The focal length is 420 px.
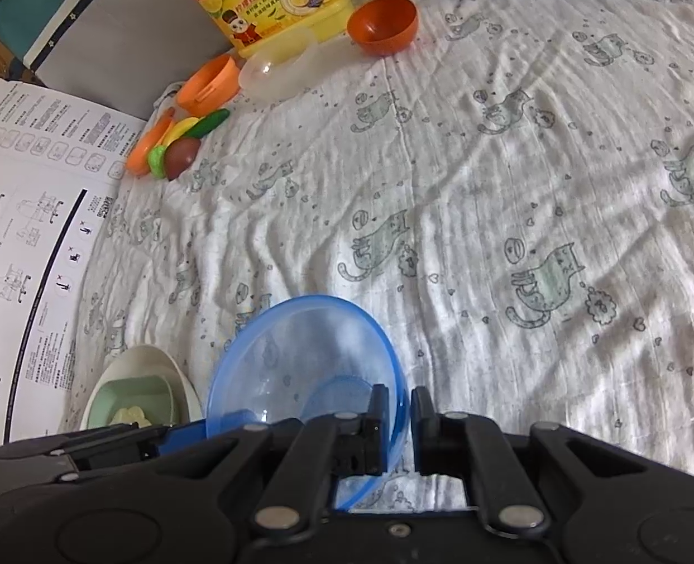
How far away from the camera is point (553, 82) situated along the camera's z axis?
0.779ft

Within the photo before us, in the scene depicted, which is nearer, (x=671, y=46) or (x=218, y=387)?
(x=218, y=387)

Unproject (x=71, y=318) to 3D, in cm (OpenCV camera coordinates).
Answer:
(-38.8, 4.6, 48.6)

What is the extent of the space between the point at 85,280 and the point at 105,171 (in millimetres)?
212

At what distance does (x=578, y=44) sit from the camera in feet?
0.795

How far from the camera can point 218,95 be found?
0.453 m

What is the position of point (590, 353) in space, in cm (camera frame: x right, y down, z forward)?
(10.8, 3.2, 16.0)

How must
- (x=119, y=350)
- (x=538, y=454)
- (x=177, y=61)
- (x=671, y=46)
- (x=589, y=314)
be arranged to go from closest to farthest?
(x=538, y=454) < (x=589, y=314) < (x=671, y=46) < (x=119, y=350) < (x=177, y=61)

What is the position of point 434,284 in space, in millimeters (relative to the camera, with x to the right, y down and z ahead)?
(46, 1, 216)

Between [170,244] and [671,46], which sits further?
[170,244]

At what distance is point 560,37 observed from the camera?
0.254 metres

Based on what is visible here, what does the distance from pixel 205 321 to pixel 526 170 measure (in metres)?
0.240

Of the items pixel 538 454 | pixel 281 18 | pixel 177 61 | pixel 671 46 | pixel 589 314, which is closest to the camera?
pixel 538 454

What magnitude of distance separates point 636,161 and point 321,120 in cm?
25.5

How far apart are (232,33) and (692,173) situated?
1.566 ft

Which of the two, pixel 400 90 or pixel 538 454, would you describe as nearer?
pixel 538 454

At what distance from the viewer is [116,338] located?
0.361 metres

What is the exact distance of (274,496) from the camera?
6.1 cm

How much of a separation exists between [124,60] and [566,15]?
699 mm

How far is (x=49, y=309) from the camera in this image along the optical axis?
0.476 metres

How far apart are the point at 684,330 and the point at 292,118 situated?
34.8 centimetres

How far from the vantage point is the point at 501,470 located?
66 mm

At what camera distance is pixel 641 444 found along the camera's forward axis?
13.0 centimetres
